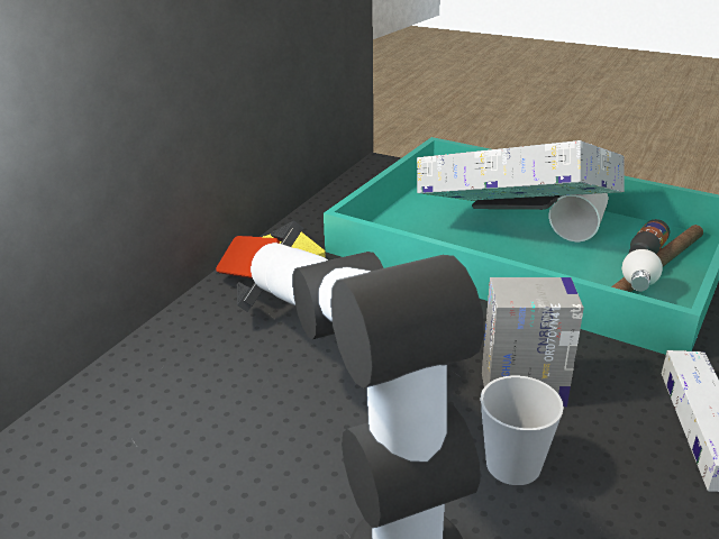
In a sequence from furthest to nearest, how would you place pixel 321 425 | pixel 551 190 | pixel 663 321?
pixel 551 190 → pixel 663 321 → pixel 321 425

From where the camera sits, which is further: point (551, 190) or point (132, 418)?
point (551, 190)

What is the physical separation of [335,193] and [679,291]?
66.7cm

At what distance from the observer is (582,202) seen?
1.358 m

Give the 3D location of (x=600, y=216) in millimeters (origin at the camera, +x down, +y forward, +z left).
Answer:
(-91, 1260, -409)

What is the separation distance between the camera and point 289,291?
37.14 inches

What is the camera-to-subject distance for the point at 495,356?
903 millimetres

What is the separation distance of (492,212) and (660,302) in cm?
44.9

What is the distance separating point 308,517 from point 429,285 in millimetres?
363

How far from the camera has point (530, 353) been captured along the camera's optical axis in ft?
2.950

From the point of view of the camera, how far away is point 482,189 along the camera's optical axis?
117.5 centimetres

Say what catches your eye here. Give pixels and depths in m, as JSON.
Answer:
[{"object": "bottle", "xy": [651, 236], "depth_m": 1.182}, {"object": "box", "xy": [522, 172], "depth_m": 1.127}, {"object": "bulb", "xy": [642, 268], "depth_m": 1.092}, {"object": "phone", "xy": [242, 255], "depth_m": 1.149}]

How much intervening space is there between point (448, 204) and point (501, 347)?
1.897 ft

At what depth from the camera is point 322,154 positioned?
147.9 cm

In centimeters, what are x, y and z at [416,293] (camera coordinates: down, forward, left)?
(1.8, 56.2, -4.3)

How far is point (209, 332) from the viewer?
43.03 inches

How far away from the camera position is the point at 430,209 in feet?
4.647

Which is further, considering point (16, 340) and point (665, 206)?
point (665, 206)
